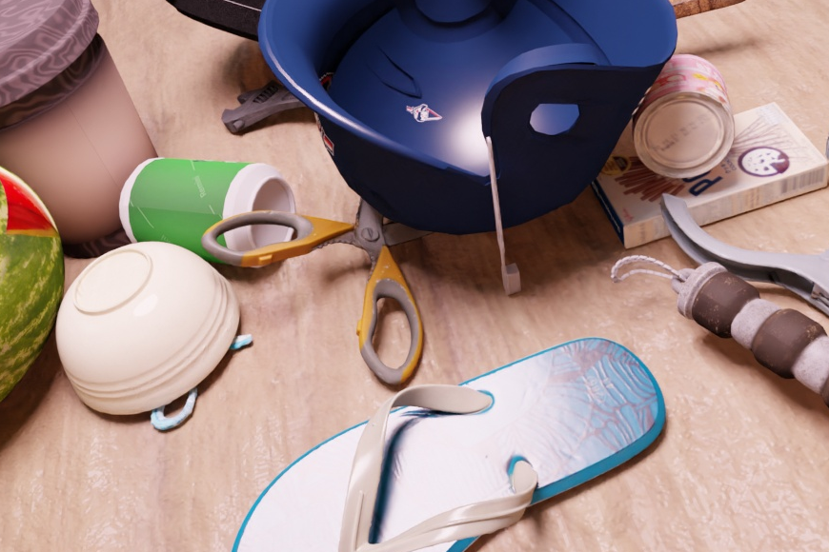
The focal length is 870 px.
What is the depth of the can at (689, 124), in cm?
62.5
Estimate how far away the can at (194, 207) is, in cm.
75.8
